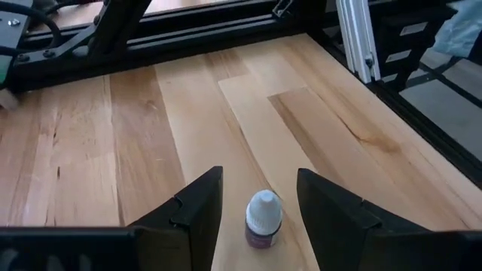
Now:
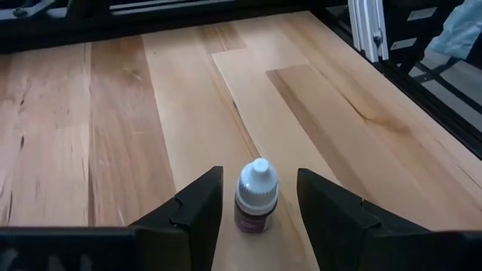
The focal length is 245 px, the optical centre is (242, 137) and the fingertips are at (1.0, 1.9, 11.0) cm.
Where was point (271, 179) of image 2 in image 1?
[276, 206]
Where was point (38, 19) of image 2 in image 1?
[64, 59]
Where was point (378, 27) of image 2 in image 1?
[369, 50]
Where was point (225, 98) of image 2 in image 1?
[232, 125]
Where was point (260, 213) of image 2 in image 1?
[267, 233]
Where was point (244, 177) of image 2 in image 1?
[253, 204]
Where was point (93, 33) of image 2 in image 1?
[110, 66]
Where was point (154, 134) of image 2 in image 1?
[171, 160]
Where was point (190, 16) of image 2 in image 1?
[198, 45]
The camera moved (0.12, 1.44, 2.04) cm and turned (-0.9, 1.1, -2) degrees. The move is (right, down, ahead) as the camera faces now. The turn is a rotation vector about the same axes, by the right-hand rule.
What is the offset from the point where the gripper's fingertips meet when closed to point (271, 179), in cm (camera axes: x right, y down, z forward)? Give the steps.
Match in image 1: (276, 206)
Lens distortion: small
Without the rotation = (276, 206) rotated by (0.9, -1.1, 2) degrees = (269, 203)
Parallax in y = 203 − 179 = 24 px
Pixels from centre = 203 − 137 = 66 px
Depth = (focal length × move down − pixels from centre × move ahead) ÷ parallax = (245 × 1.44 − 66 × 2.04) ÷ 24 = (352.8 − 134.64) ÷ 24 = 218.16 ÷ 24 = 9.1 cm
Right of the camera = (x − centre x) × depth ÷ focal length = (271 − 242) × 9.1 ÷ 245 = 1.1 cm
Down from the camera = (y − centre y) × depth ÷ focal length = (179 − 137) × 9.1 ÷ 245 = 1.6 cm
Offset = (right, down, depth) − fingertips = (1.1, 1.6, 9.1) − (1.0, 1.9, 11.0) = (0.1, -0.3, -1.9) cm
Would closing now pinch that exact spot? yes
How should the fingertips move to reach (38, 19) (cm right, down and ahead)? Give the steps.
Match in image 1: (64, 59)
Lens distortion: small
Without the rotation = (64, 59) rotated by (0.9, -1.1, 2) degrees = (59, 47)
Parallax in y = 47 − 19 = 28 px
Pixels from centre = 47 − 137 = -90 px
Depth = (focal length × move down − pixels from centre × move ahead) ÷ parallax = (245 × 1.44 − (-90) × 2.04) ÷ 28 = (352.8 − (-183.6)) ÷ 28 = 536.4 ÷ 28 = 19.2 cm
Right of the camera ≈ -16.2 cm
Down from the camera ≈ -9.4 cm
Offset = (right, down, depth) − fingertips = (-16.2, -9.4, 19.2) − (1.0, 1.9, 11.0) = (-17.2, -11.3, 8.2) cm
Would closing now pinch that exact spot? no
